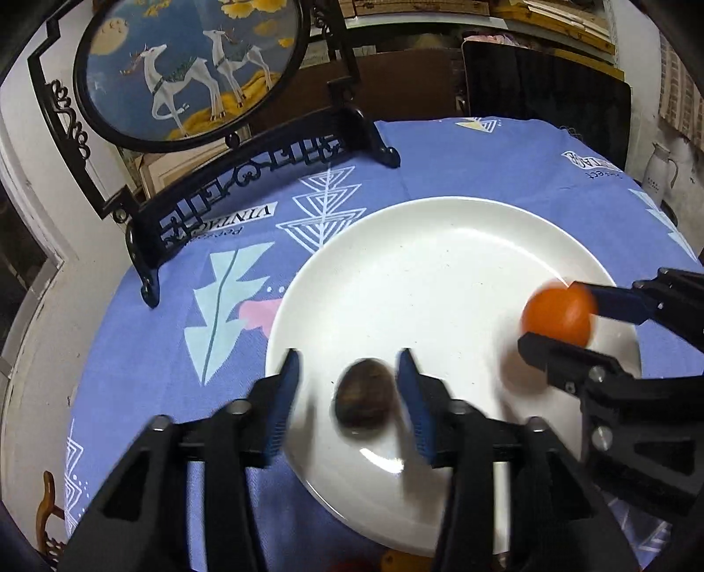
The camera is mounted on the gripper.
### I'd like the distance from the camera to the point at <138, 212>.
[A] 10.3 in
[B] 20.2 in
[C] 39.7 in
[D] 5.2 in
[A]

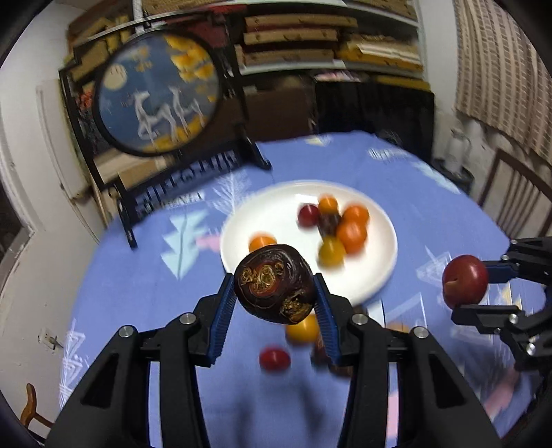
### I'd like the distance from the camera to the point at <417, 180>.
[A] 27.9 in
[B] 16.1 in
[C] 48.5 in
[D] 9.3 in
[B]

